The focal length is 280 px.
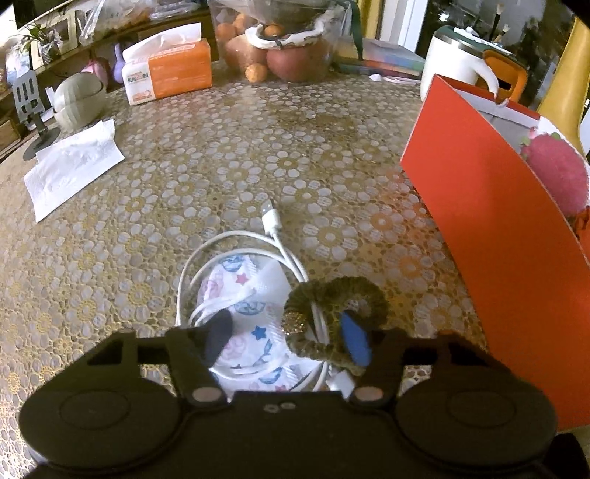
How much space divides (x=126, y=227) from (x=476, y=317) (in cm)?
29.7

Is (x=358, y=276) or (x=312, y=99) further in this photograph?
(x=312, y=99)

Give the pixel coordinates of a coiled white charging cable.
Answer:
(258, 250)

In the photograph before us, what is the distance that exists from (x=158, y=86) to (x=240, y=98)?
12.8cm

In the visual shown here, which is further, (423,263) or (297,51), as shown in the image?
(297,51)

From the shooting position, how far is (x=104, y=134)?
26.5cm

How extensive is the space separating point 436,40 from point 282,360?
0.467 m

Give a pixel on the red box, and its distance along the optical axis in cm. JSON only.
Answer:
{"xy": [497, 228], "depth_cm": 14.5}

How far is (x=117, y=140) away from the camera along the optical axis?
276mm

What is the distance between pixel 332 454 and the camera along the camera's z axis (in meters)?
0.042

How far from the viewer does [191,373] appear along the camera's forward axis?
0.066m

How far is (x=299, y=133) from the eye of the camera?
0.287m

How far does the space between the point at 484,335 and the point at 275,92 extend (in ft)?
1.253

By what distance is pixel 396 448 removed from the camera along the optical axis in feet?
0.135

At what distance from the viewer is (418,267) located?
0.654ft

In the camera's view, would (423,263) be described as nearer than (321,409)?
No

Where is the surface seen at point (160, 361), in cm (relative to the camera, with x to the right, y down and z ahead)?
(-4.5, 3.8, 8.1)

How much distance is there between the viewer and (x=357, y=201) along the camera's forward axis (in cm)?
23.3

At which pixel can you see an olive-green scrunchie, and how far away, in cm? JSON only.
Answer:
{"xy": [331, 316], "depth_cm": 16.0}

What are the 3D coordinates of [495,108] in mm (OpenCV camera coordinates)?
(215, -149, 199)
